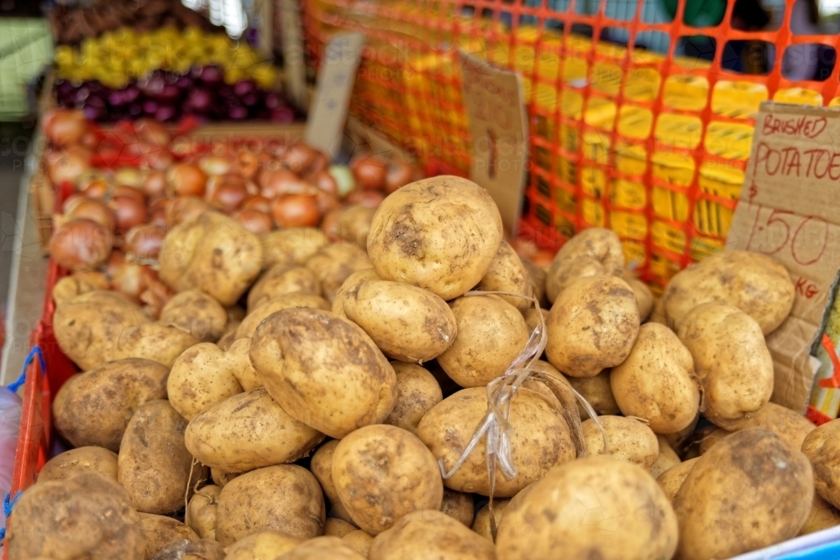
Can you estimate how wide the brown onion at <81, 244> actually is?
7.2 cm.

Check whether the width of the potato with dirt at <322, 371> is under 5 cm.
No.

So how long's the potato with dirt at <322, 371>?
11.2 cm.

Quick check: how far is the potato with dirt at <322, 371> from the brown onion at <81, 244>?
53.8 cm.

